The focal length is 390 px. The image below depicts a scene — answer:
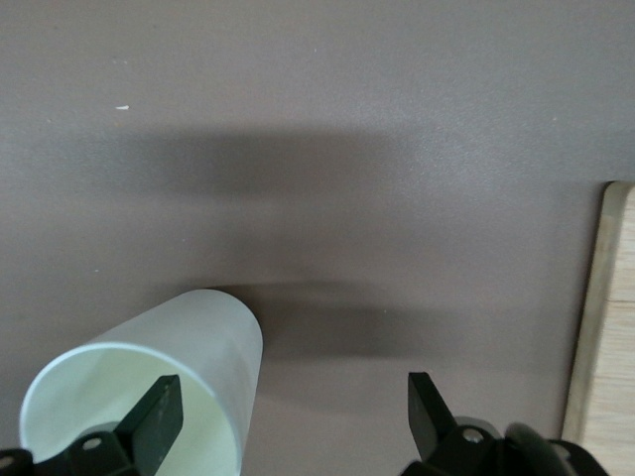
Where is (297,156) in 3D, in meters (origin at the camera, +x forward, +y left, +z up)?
(0.181, 0.011, 0.039)

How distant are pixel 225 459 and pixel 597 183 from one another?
0.646 feet

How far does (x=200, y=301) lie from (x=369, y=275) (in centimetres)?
8.1

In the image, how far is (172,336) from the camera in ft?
0.435

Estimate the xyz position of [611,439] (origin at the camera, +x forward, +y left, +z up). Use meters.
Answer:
(0.184, -0.141, -0.097)

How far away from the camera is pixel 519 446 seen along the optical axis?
0.103 metres

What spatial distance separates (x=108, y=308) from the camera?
8.07 inches

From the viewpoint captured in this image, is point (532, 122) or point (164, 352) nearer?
point (164, 352)

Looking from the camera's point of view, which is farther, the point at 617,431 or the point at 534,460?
the point at 617,431

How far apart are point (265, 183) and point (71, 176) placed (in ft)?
0.324

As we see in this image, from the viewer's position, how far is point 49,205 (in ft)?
0.642

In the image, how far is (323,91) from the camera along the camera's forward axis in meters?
0.175

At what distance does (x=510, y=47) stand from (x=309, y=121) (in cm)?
9.3

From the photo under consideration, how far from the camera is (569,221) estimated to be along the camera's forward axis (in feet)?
0.585

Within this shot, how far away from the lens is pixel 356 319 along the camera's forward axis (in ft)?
0.643

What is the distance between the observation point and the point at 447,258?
0.186 meters

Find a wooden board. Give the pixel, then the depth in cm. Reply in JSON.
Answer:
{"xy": [605, 327], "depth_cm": 17.2}
